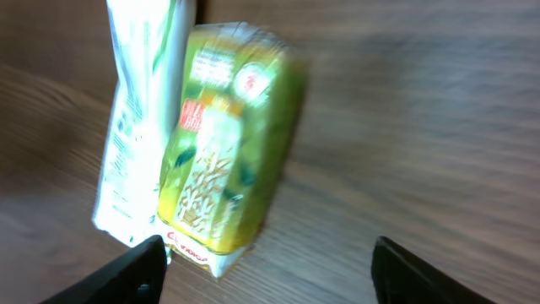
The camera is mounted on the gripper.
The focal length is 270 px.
Q: What move in the gripper's own frame would carry the fingertips to the packet @ (x=245, y=76)? Report lengths in m.
A: 0.011m to the left, 0.049m up, 0.061m forward
